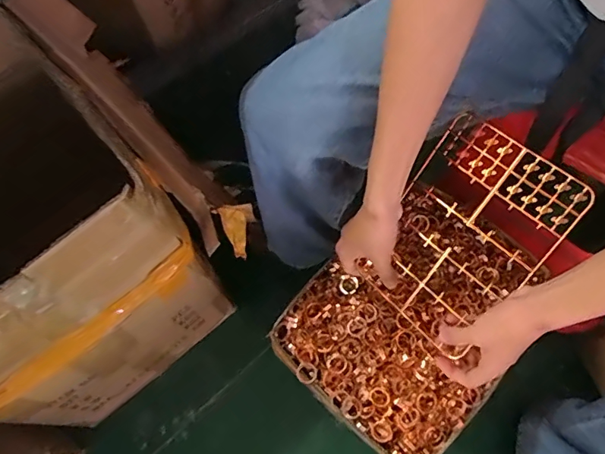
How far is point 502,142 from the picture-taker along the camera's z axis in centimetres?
47.1

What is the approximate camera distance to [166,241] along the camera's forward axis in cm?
59.9

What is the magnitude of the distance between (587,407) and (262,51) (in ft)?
3.184

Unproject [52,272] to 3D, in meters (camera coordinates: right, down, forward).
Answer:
(-0.264, 0.049, 0.507)

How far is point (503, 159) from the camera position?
46.9 centimetres

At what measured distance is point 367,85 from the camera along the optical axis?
1.521 ft

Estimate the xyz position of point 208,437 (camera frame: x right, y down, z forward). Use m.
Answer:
(-0.165, 0.372, 0.821)

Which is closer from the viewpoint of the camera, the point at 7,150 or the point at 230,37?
the point at 7,150

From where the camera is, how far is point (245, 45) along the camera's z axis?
3.513 feet

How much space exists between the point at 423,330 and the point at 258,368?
38.4 cm

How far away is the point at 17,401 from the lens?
0.599 meters

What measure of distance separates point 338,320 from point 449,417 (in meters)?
0.189

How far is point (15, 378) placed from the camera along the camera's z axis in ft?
1.866

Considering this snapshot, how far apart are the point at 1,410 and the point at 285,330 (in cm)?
35.7

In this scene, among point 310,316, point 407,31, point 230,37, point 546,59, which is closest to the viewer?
point 407,31

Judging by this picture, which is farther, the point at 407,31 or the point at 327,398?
the point at 327,398

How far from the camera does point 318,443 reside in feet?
2.650

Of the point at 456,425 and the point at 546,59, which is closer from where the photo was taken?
the point at 546,59

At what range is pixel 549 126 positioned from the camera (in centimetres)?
47.6

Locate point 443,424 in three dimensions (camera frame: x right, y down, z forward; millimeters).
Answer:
(184, 257, 580)

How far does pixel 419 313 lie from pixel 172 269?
341mm

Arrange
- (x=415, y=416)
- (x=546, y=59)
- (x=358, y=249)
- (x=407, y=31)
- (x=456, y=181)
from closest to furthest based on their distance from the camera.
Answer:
(x=407, y=31), (x=546, y=59), (x=358, y=249), (x=415, y=416), (x=456, y=181)

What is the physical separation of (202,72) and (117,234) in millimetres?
605
